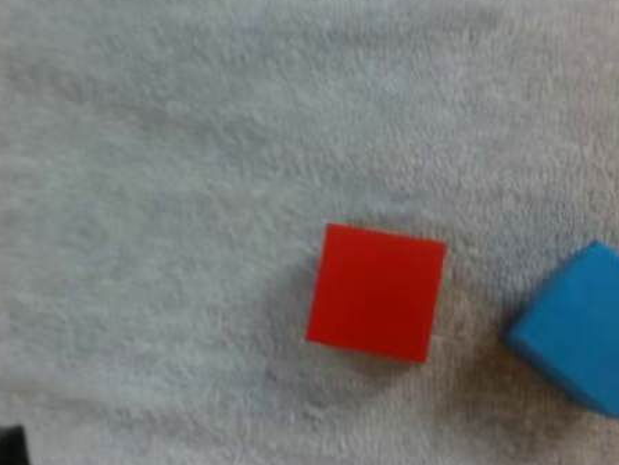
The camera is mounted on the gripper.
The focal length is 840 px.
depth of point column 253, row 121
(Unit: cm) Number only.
31.7
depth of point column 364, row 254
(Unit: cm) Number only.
26.7
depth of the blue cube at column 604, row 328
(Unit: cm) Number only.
25.7
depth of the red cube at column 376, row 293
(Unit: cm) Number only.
26.5
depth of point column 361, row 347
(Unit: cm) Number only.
26.3
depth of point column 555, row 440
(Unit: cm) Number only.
29.4
